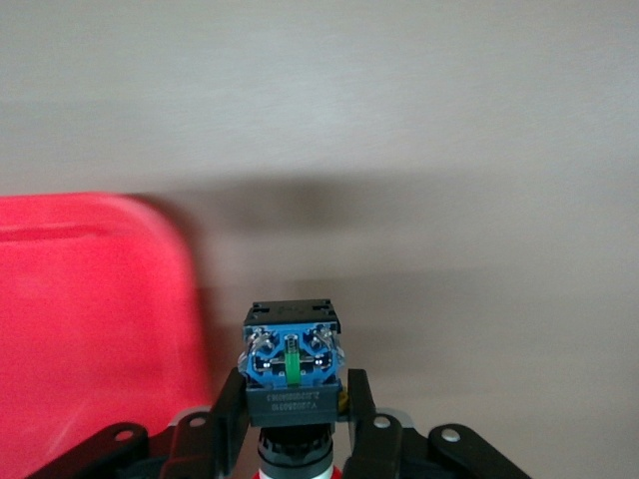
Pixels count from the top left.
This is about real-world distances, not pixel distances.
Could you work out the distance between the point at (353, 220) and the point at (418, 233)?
36 millimetres.
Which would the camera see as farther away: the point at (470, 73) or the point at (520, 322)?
The point at (520, 322).
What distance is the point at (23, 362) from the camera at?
205 millimetres.
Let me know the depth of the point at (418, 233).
206 millimetres.
